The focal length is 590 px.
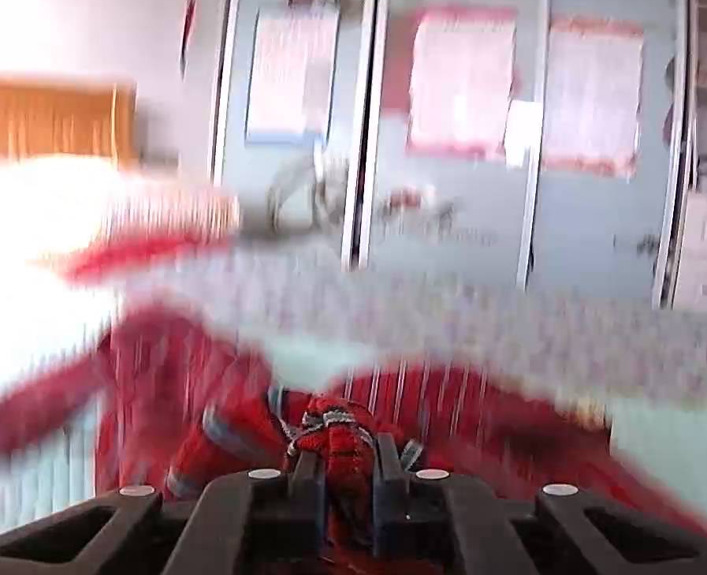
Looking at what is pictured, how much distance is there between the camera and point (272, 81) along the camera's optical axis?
94.98 inches

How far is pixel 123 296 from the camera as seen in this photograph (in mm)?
1081

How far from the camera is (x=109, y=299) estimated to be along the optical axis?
1048mm

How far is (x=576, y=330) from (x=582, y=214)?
1180mm

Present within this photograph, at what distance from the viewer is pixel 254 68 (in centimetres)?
242.9

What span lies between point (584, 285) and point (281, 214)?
128.0cm

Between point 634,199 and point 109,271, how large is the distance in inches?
71.08

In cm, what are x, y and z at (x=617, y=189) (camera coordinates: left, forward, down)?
(-98.8, 203.5, -37.6)

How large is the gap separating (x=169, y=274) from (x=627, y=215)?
64.73 inches

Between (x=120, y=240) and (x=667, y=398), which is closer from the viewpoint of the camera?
(x=667, y=398)

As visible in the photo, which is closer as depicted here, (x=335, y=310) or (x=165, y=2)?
(x=335, y=310)

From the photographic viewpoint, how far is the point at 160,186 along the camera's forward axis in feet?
4.815

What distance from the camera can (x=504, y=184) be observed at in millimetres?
2168

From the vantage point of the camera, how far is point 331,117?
92.69 inches

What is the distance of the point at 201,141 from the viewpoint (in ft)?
8.096

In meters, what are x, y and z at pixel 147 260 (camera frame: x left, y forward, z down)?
(0.514, 1.410, -0.070)
